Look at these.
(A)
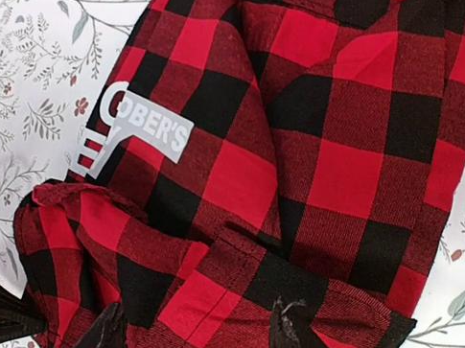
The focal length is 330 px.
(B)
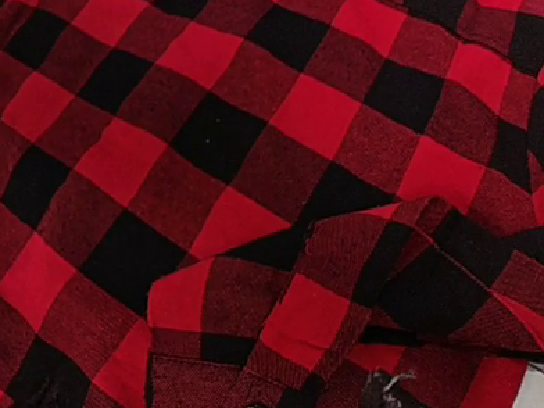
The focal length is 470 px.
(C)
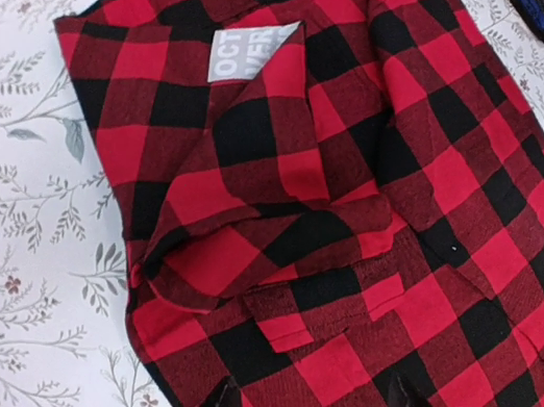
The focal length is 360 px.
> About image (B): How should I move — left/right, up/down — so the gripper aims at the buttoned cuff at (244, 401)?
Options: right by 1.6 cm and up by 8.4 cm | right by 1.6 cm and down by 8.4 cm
right by 1.6 cm and down by 8.4 cm
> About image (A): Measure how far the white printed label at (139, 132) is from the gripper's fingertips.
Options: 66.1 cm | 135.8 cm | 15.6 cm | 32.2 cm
15.6 cm
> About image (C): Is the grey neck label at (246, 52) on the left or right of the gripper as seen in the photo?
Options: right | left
left
